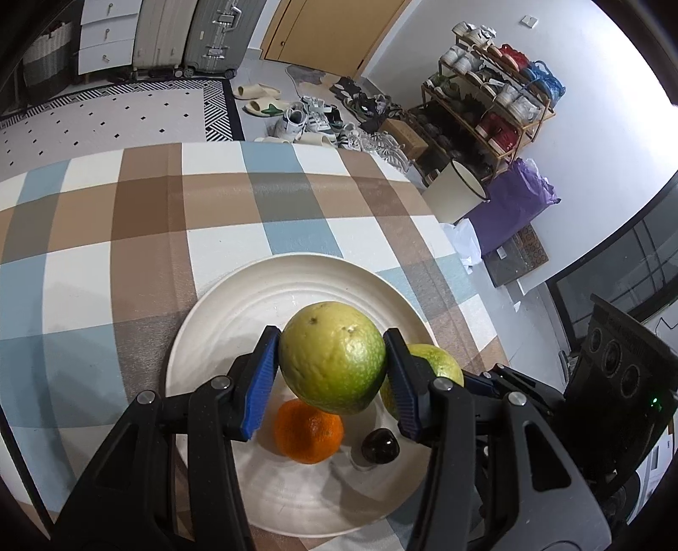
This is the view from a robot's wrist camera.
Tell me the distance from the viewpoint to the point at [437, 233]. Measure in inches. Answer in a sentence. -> The z-distance from the camera to the point at [437, 233] is 13.2 in.
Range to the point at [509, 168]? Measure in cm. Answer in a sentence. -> The point at [509, 168] appears at a camera distance of 96.3 cm.
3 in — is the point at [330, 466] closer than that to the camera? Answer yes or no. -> no
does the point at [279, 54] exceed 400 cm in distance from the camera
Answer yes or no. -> no
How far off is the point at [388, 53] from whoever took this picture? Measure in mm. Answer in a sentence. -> The camera is separated from the point at [388, 53] by 1656 mm.
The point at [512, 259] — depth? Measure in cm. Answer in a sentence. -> Looking through the camera, the point at [512, 259] is about 115.7 cm away.
